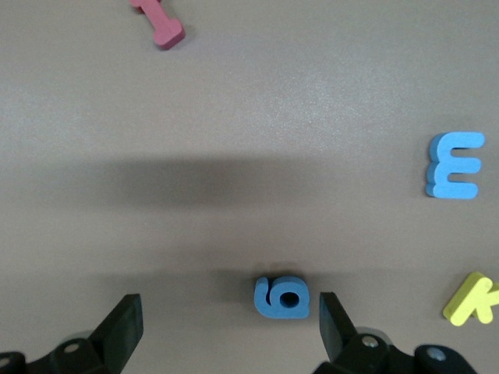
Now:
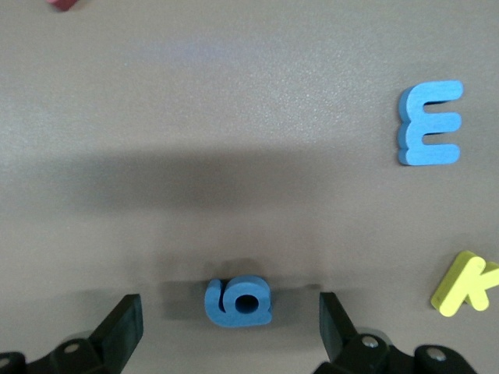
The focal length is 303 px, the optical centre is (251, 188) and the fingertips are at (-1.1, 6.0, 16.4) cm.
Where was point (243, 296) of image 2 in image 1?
[287, 293]
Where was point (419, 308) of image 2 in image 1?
[432, 317]
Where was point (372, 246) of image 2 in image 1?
[396, 260]
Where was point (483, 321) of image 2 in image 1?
[487, 333]
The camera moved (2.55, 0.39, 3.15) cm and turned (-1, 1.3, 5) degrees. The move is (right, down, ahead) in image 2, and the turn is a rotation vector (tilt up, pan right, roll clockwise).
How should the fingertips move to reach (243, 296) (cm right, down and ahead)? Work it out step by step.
In image 1: (287, 293)
Lens distortion: small
With the camera's turn undone = (287, 293) rotated by (1, -1.3, -5) degrees = (289, 284)
Disparity in x = 289 - 243 = 46 px
Pixels from centre = 289 - 251 = 38 px
Depth = (focal length * move right - pixels from centre * move ahead) / disparity = (303 * 2.55 - 38 * 3.15) / 46 = (772.65 - 119.7) / 46 = 652.95 / 46 = 14.2 cm
Right of the camera = (x - centre x) * depth / focal length = (243 - 251) * 14.2 / 303 = -0.4 cm
Down from the camera = (y - centre y) * depth / focal length = (296 - 188) * 14.2 / 303 = 5.1 cm
Offset = (right, down, depth) - fingertips = (-0.4, 5.1, 14.2) - (-1.1, 6.0, 16.4) = (0.7, -0.9, -2.2) cm
Between the fingers? maybe
